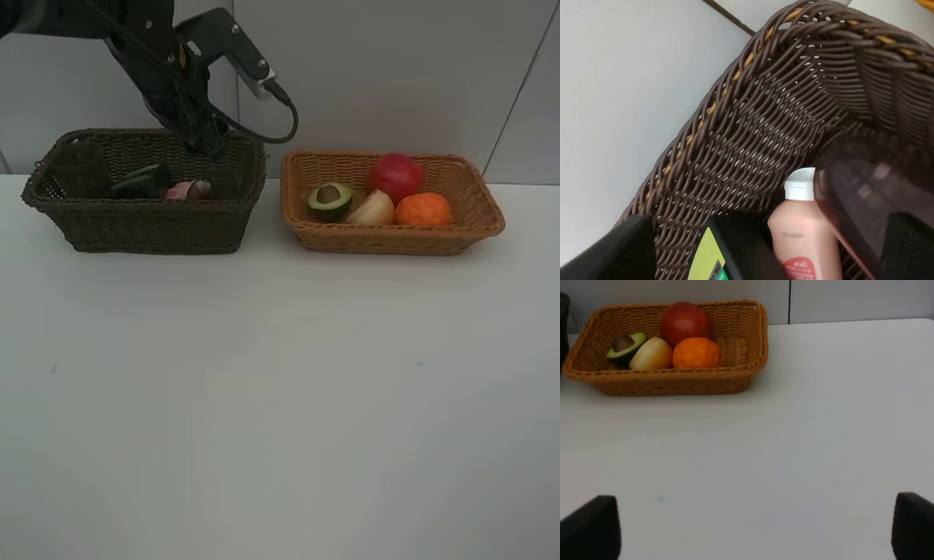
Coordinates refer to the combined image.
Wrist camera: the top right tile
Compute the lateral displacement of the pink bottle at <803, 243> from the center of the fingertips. Approximately 2.2 centimeters to the right.
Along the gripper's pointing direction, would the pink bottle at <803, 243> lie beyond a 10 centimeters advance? no
